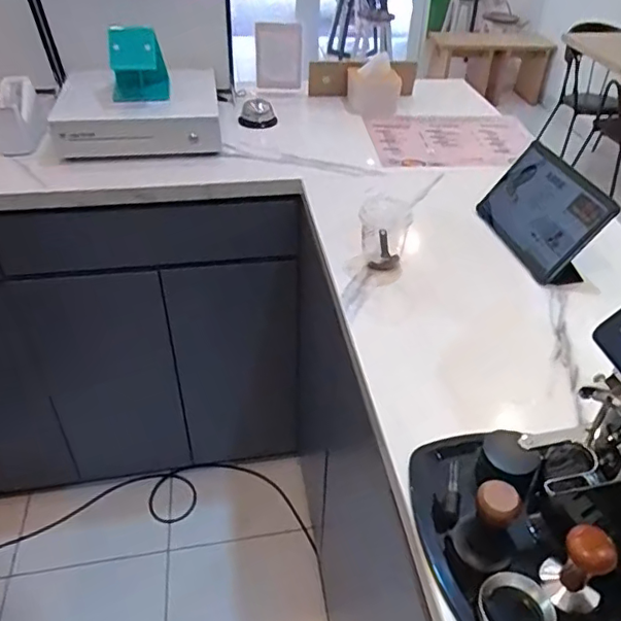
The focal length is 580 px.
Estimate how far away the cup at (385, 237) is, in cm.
92.5
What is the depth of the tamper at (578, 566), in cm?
55.3
